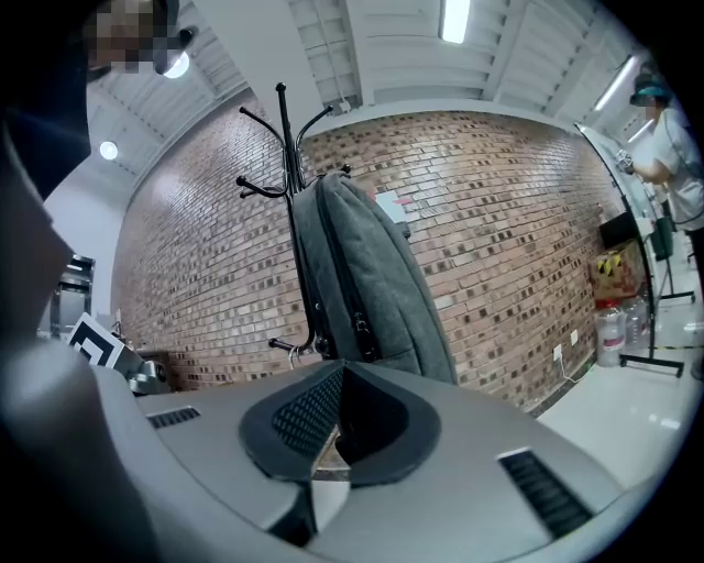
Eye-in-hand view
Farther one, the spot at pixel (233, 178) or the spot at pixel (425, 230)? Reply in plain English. The spot at pixel (233, 178) is farther.
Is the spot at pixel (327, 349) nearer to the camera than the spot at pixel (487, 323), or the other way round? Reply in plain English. That would be the spot at pixel (327, 349).
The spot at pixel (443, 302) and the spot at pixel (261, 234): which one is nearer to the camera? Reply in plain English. Going with the spot at pixel (443, 302).
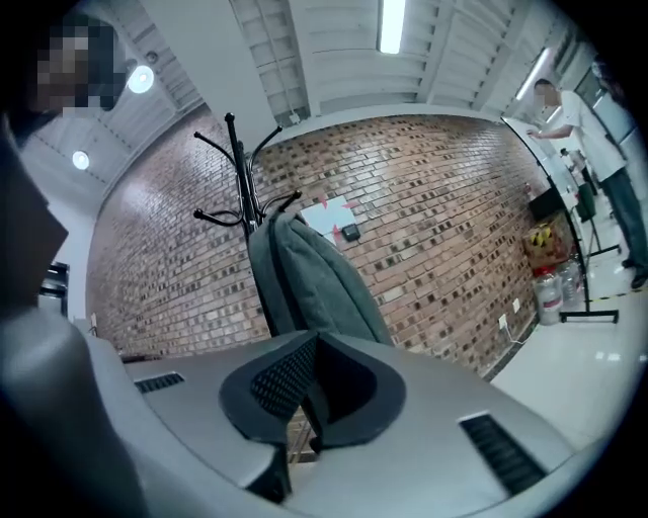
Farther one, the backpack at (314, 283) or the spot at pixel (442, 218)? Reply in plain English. The spot at pixel (442, 218) is farther.
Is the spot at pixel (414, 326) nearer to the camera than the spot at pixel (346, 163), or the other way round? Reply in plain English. That would be the spot at pixel (414, 326).
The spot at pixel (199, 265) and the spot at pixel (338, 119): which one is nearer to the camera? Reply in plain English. Going with the spot at pixel (199, 265).
